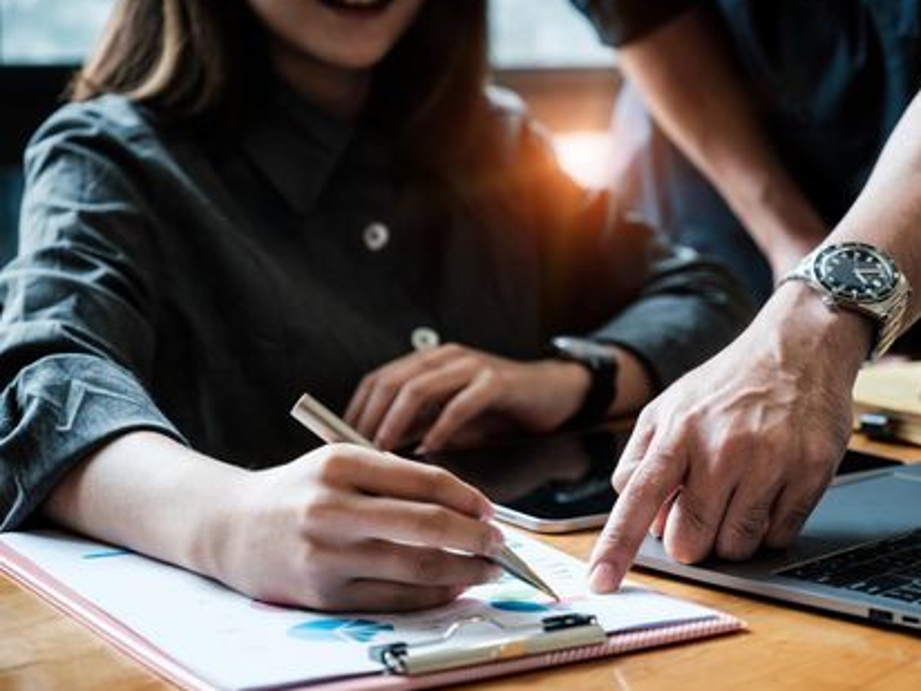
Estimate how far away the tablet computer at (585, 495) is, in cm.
107.5
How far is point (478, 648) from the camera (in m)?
0.706
